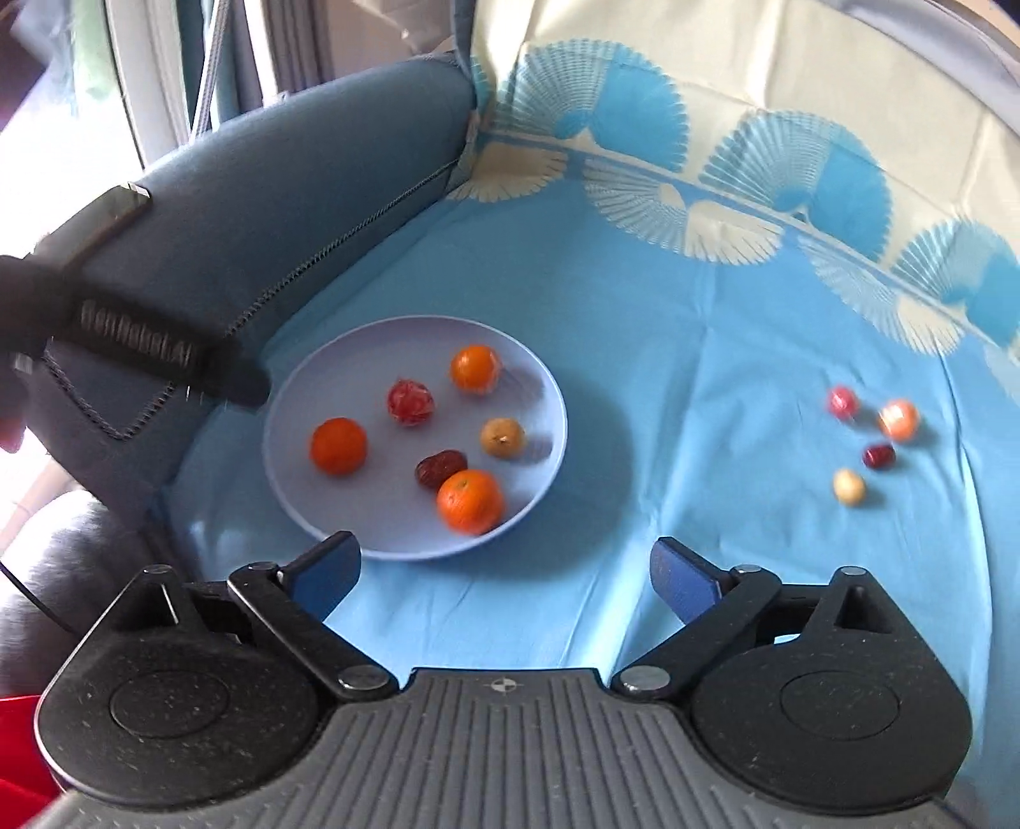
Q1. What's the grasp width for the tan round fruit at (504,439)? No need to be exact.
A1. 3 cm

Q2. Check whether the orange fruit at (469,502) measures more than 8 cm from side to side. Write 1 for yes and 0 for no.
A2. 0

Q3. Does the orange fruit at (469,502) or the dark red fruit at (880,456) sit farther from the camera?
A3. The dark red fruit

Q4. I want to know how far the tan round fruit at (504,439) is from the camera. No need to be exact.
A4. 30 cm

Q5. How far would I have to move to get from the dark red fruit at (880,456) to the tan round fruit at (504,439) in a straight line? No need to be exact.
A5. 31 cm

